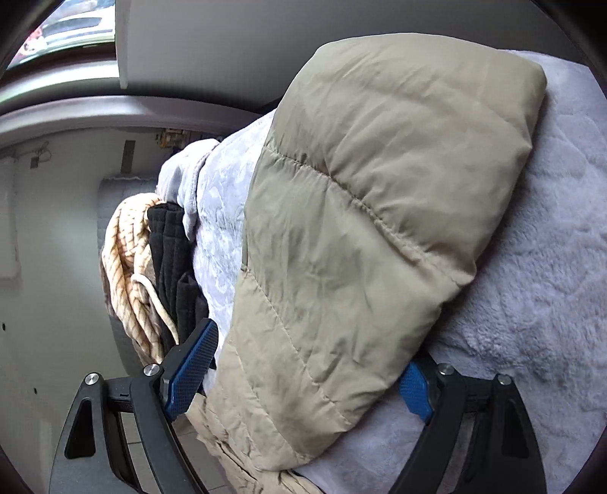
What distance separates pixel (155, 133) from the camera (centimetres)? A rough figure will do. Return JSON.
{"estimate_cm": 118}
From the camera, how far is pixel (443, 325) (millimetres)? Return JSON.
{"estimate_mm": 80}
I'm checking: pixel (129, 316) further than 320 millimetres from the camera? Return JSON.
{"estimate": true}
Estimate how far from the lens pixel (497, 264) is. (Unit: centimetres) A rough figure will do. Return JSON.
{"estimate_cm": 6}
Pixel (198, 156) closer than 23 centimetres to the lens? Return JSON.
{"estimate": false}
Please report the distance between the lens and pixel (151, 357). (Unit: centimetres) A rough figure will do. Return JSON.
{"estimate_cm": 43}
